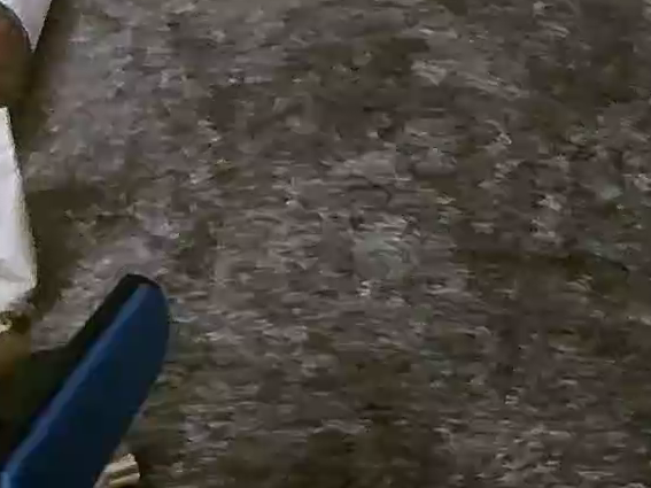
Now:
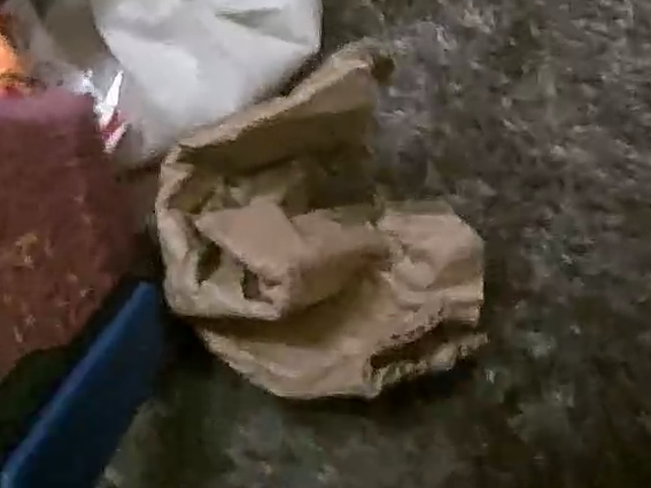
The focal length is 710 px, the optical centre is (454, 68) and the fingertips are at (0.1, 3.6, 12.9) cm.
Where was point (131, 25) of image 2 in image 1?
out of view
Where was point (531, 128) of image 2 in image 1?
[197, 318]
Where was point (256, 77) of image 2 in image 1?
out of view
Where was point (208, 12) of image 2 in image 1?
out of view
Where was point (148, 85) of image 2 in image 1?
out of view
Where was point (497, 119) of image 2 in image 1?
[171, 316]
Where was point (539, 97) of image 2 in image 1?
[207, 290]
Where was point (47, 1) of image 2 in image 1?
out of view
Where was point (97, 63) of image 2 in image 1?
out of view
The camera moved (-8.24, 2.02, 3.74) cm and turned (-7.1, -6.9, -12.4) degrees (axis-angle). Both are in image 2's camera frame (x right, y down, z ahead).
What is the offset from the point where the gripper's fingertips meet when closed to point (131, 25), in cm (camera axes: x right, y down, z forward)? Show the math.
In image 1: out of view, so can't triangulate
Depth ≈ 15.7 cm
Right of the camera ≈ -7.7 cm
Down from the camera ≈ -1.0 cm
From the fingertips = (right, down, depth) - fingertips = (-7.7, -1.0, 15.7) - (0.1, 3.6, 12.9) = (-7.8, -4.6, 2.8) cm
Would closing now pinch that exact spot? no
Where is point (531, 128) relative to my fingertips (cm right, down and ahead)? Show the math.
In image 1: (197, 318)
Lens distortion: too large to triangulate
Depth ≈ 16.7 cm
Right of the camera = (x - centre x) * depth / focal length = (531 - 454) * 16.7 / 710 = 1.8 cm
Down from the camera = (y - centre y) * depth / focal length = (128 - 68) * 16.7 / 710 = 1.4 cm
From the fingertips = (right, down, depth) - fingertips = (1.8, 1.4, 16.7) - (0.1, 3.6, 12.9) = (1.7, -2.2, 3.8) cm
Would closing now pinch that exact spot? no
